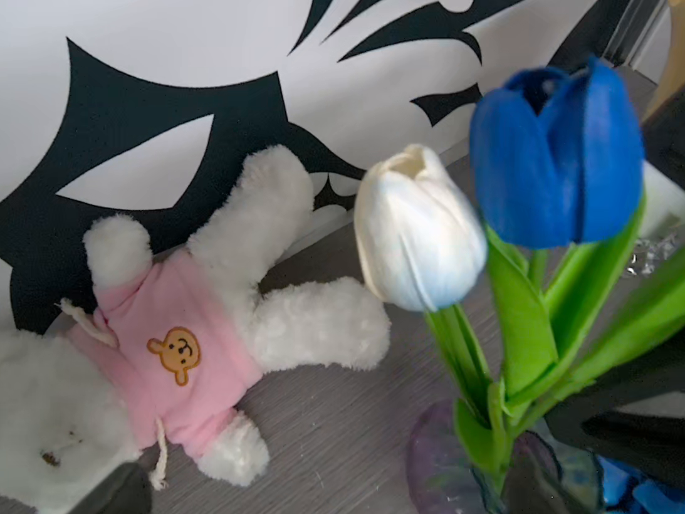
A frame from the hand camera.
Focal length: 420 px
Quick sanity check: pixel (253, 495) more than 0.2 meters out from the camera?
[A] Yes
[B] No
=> [A]
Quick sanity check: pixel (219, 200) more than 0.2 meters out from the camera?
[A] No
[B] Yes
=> [B]
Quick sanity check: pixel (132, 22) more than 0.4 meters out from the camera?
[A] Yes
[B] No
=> [B]
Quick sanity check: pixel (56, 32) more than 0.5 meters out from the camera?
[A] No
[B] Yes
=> [A]
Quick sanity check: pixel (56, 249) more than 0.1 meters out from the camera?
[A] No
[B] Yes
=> [B]
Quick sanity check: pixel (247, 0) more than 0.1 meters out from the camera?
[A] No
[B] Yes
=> [B]
